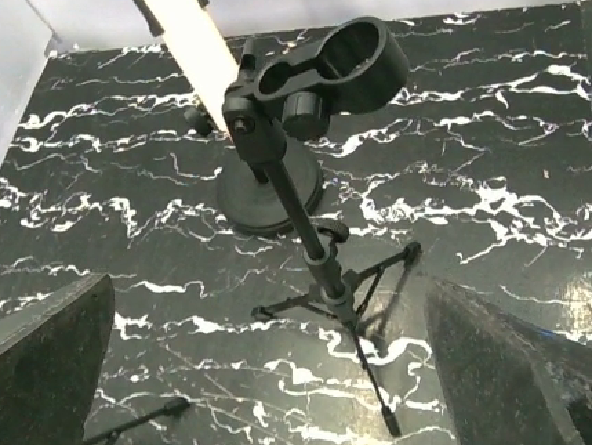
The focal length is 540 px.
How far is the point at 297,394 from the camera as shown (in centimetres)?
47.4

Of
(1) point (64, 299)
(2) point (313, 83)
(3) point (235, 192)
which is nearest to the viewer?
(1) point (64, 299)

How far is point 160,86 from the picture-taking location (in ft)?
2.282

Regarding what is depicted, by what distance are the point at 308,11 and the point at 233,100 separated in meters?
0.515

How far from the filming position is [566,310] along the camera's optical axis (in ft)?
1.486

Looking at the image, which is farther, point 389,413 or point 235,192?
point 235,192

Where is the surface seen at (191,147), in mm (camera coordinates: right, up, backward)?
(-124, 89, -635)

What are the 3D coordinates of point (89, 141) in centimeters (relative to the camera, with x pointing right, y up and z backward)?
(-26.6, 10.3, -68.2)

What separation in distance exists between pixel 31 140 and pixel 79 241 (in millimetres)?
197

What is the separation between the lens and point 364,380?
1.529 ft

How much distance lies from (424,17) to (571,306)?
14.49 inches

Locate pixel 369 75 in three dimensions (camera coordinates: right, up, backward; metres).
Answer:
(0.024, 0.049, -0.183)

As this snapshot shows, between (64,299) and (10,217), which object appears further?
(10,217)

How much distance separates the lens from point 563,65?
56.0cm

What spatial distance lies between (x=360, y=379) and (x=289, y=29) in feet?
1.500

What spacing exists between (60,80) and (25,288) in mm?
317

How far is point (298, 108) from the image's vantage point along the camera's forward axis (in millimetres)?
191

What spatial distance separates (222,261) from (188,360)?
0.103m

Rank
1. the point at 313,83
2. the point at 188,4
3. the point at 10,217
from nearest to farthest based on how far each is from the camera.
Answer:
the point at 313,83 → the point at 188,4 → the point at 10,217

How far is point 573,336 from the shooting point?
44.2 centimetres

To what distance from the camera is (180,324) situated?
1.750 ft

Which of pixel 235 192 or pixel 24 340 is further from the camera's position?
pixel 235 192

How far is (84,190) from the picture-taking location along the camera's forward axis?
0.645 meters
